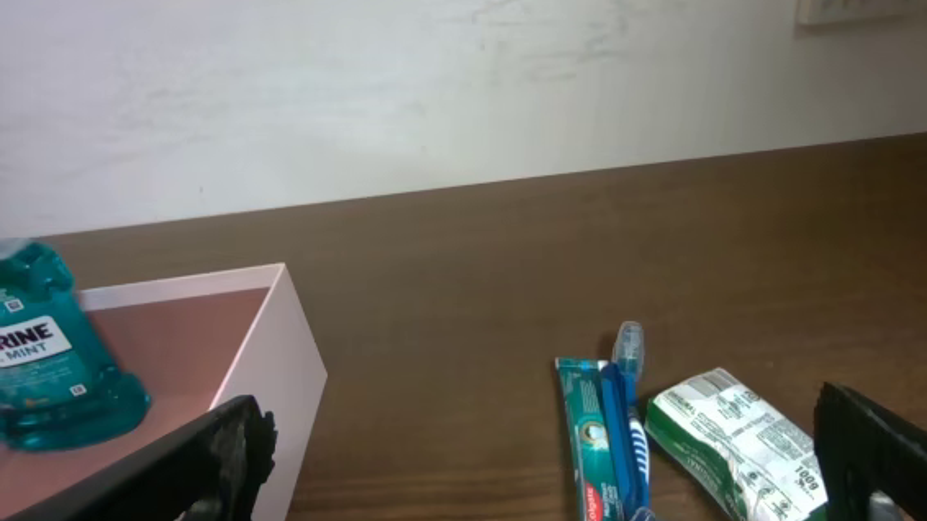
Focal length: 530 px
> A robot computes the horizontal offset from the blue mouthwash bottle near 74,402 to the toothpaste tube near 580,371 in image pixels, with x increasing rightward. Is that offset negative or positive?
Positive.
> When the blue mouthwash bottle near 74,402 is pulled away from the toothpaste tube, which side of the blue mouthwash bottle near 74,402 goes first, right or left?
Left.
